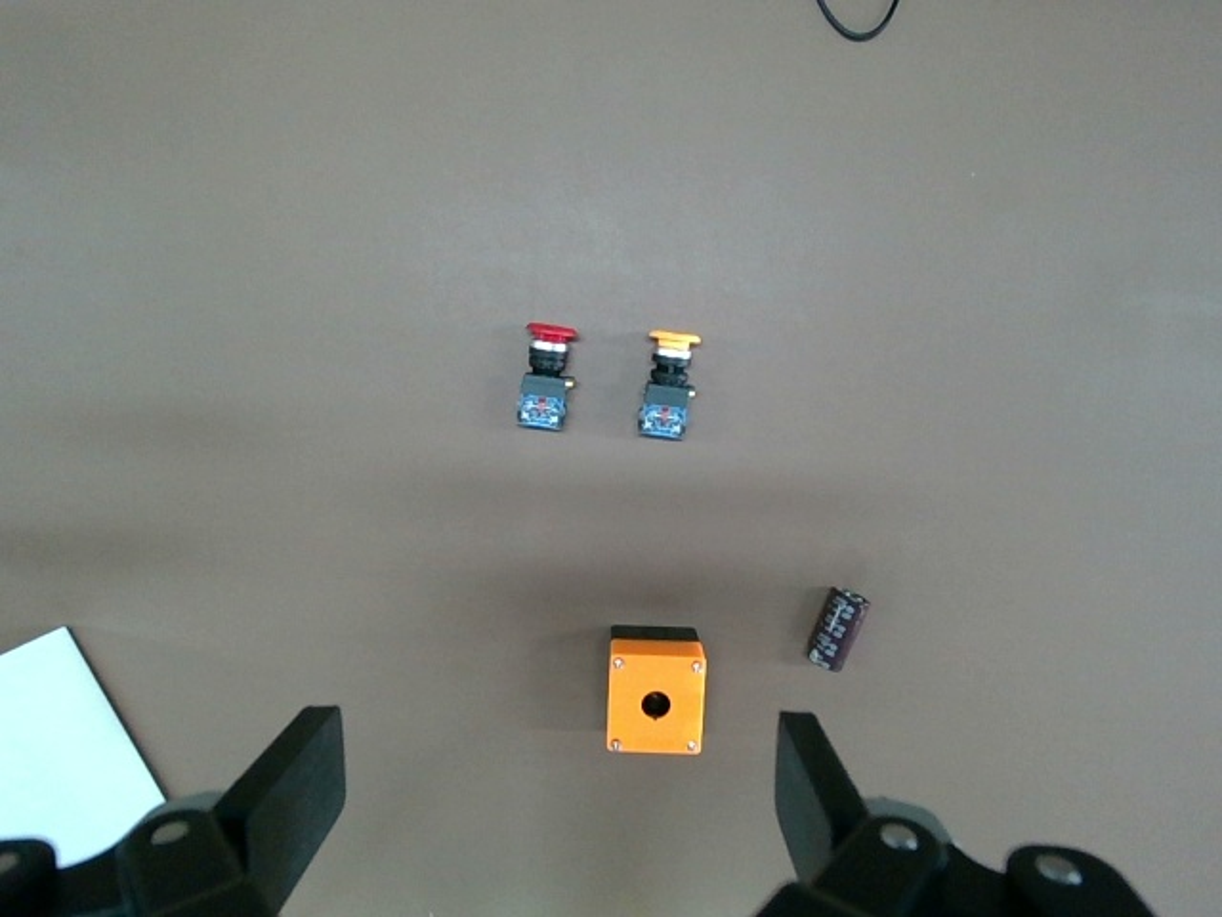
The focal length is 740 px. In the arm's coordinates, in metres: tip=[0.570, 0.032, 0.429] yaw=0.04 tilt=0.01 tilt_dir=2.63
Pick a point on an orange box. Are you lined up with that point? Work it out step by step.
Orange box: pixel (655, 663)
Where the gripper would land: (604, 477)
Error right in the picture ≈ 0.038 m
Error up in the picture ≈ -0.134 m
Picture right, in the arm's axes = (cos(yaw), sin(yaw)) = (cos(0.04), sin(0.04)) = (0.999, 0.040)
Picture up, in the arm's axes = (-sin(yaw), cos(yaw)) = (-0.040, 0.999)
Move = error right × picture right + error up × picture up = 0.038 × (0.999, 0.040) + (-0.134) × (-0.040, 0.999) = (0.043, -0.132) m
New position = tip + move = (0.570, 0.032) + (0.043, -0.132) = (0.613, -0.100) m
Distance to move = √(0.043² + (-0.132)²) = 0.139 m
Lined up (within 0.02 m)? 0.139 ≥ 0.02, so no
